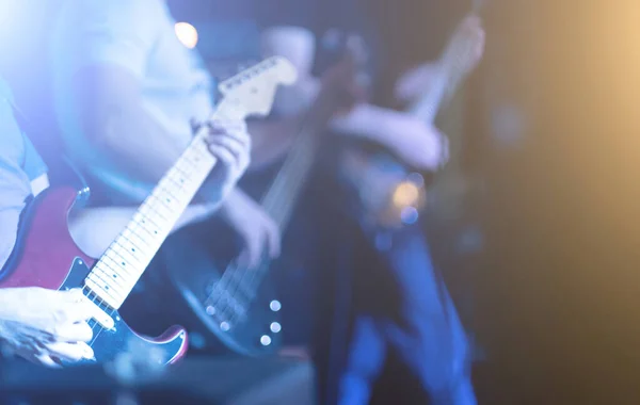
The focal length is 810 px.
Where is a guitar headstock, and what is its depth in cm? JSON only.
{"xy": [256, 86], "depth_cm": 165.1}
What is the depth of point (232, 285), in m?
1.616
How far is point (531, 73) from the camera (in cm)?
160.8
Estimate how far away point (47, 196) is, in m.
1.669
